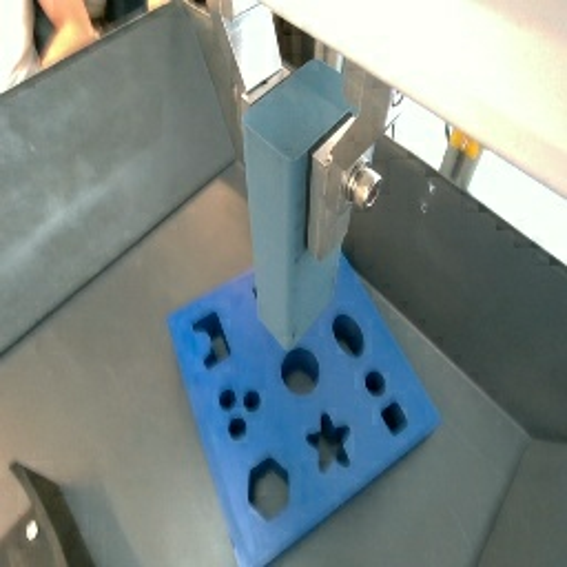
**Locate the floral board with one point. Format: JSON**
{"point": null}

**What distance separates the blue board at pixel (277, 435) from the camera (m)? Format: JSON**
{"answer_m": 0.354}

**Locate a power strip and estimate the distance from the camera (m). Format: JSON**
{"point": null, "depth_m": null}

